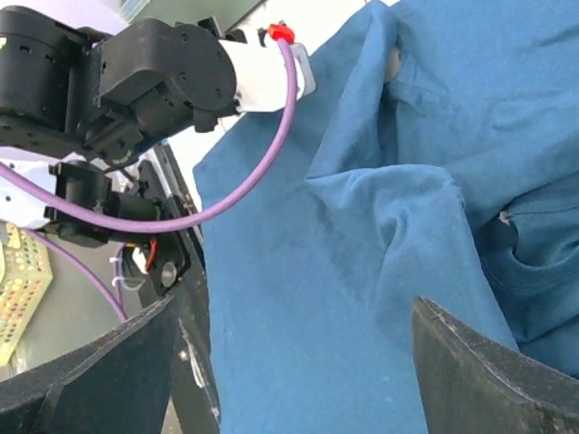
From the viewpoint of this shot, is the point at <114, 147> under 22 inches away? (yes/no)
Yes
Give me the difference in range between the point at <573, 169> and the point at <35, 389>, the first being farther. A rough figure will do.
Approx. 7 inches
Estimate, in the real 3D scene, the distance from the point at <573, 169> to the point at <114, 147>. A rough figure will do.
Approx. 12 inches
Range to the point at <346, 210>? A rough figure will do.
Approx. 13 inches
What depth does the camera see the point at <104, 309> at? A rough figure will do.
Approx. 28 inches
